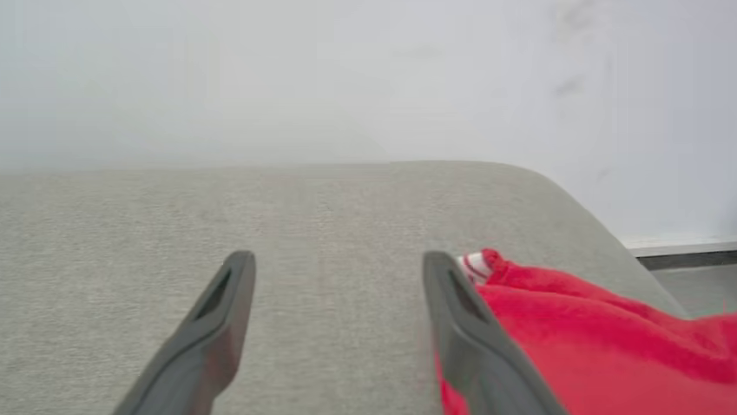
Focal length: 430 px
Q1. If you measured straight from point (394, 249) to point (241, 151) with a ruler, what would you get (centimetres)? Just the number.
A1. 34.0

Q2. Locate the pale wall with one point.
A2. (213, 45)

Q3. Camera-wise, point (200, 115) or the garment at pixel (646, 400), which is closer?
A3. garment at pixel (646, 400)

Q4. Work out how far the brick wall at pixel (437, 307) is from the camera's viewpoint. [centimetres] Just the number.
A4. Brick wall not visible

